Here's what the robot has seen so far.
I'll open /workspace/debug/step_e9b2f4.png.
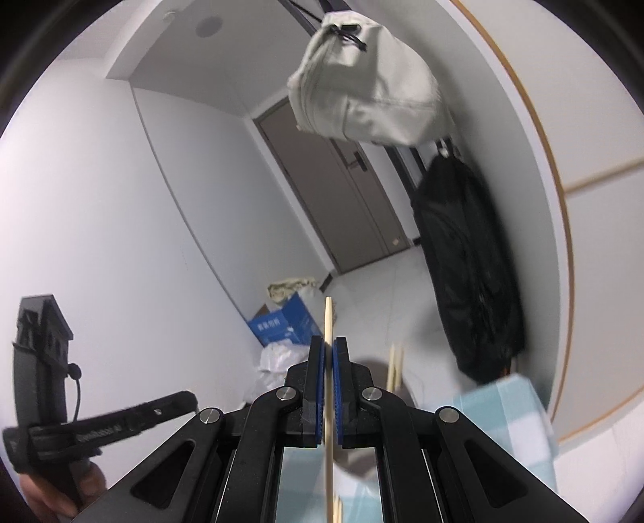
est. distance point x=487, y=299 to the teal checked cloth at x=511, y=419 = 196 mm
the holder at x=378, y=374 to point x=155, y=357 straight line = 1067 mm
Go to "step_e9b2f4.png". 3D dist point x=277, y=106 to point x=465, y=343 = 2719 mm
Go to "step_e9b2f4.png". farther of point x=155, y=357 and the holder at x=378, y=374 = point x=155, y=357
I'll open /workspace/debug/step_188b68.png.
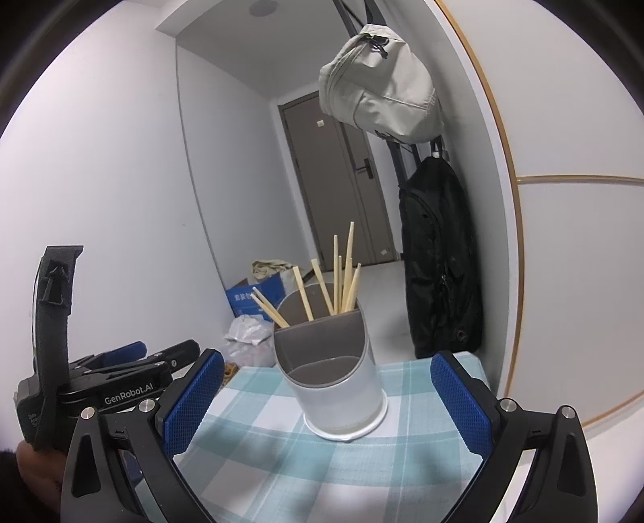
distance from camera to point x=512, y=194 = 226 mm
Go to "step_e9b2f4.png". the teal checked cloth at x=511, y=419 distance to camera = 225 mm
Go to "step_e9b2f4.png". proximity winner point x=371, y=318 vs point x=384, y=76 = point x=384, y=76
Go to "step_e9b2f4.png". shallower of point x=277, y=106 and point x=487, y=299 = point x=487, y=299
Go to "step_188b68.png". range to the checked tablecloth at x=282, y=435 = 291 mm
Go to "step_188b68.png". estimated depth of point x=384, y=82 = 322 mm
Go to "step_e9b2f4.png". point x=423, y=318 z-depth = 1261 mm
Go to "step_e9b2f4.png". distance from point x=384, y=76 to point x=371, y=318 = 1444 mm
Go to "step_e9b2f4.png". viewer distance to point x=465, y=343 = 402 mm
